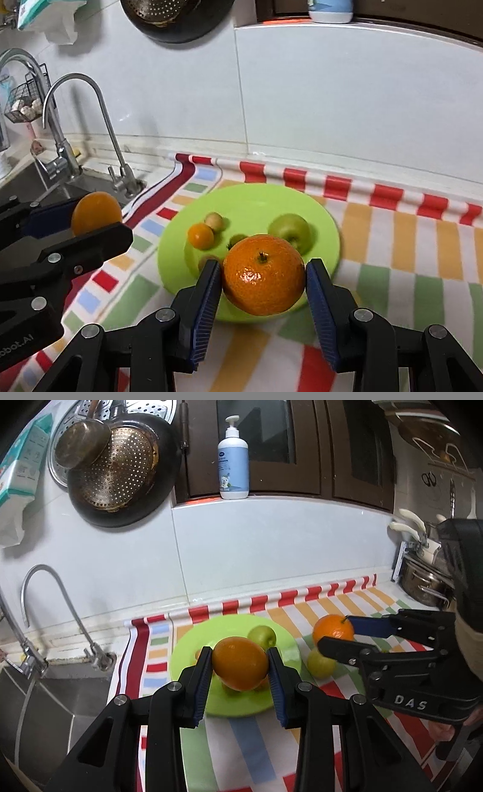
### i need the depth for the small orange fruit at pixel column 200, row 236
About 12.1 in

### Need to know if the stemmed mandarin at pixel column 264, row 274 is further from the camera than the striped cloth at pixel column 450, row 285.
Nope

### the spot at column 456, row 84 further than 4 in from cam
Yep

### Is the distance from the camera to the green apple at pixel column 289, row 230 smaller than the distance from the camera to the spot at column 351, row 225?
Yep

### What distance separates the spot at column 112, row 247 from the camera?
About 5.0 in

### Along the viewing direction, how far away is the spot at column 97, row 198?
About 5.2 in

